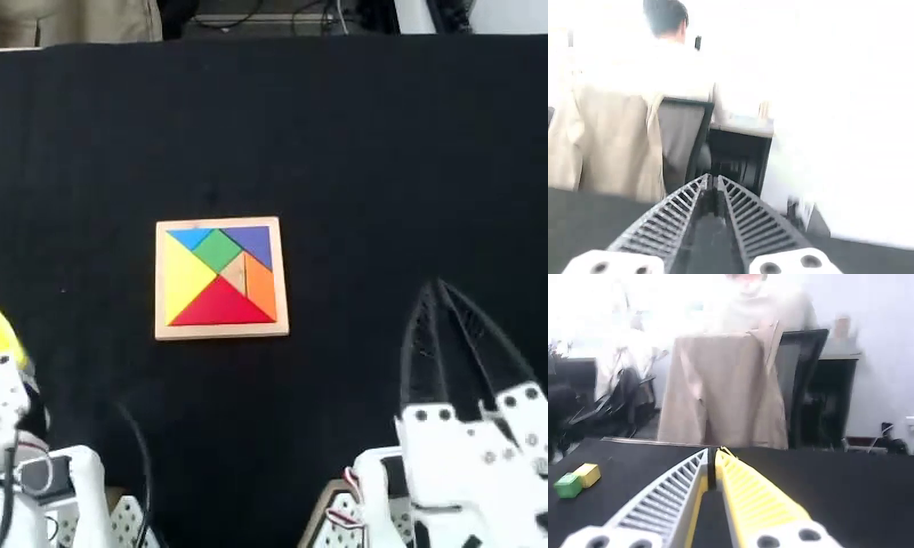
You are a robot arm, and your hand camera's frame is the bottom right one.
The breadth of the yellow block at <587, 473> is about 0.04 m.
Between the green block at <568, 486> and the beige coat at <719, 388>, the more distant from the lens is the beige coat.
